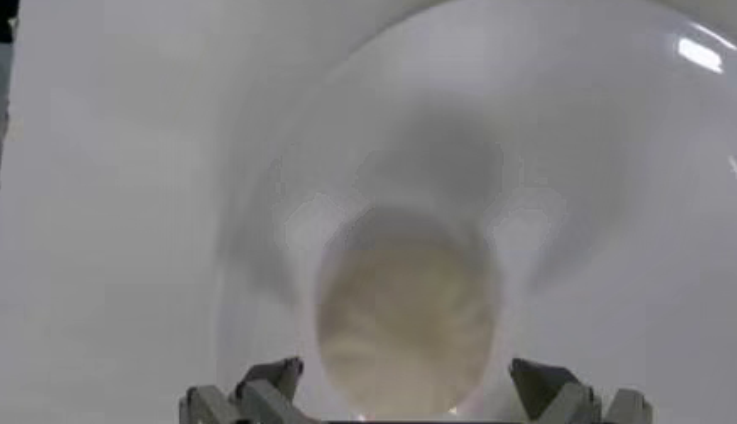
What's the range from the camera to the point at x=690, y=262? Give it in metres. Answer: Estimated at 0.264 m.
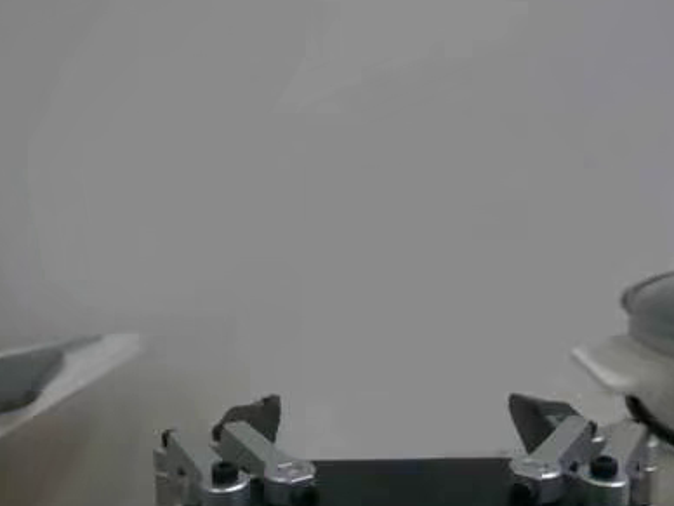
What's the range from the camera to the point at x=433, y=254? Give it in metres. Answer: Estimated at 0.650 m.
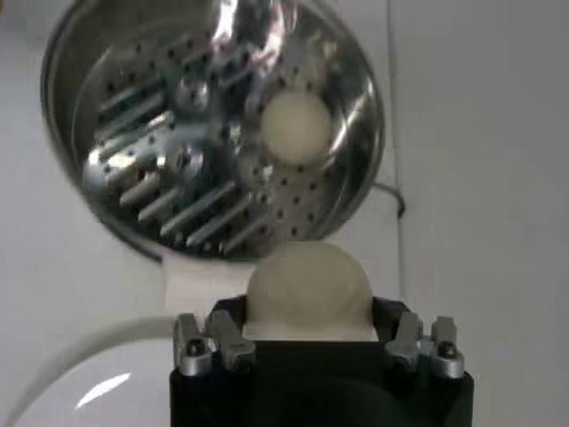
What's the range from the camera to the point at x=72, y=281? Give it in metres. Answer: Estimated at 0.465 m.
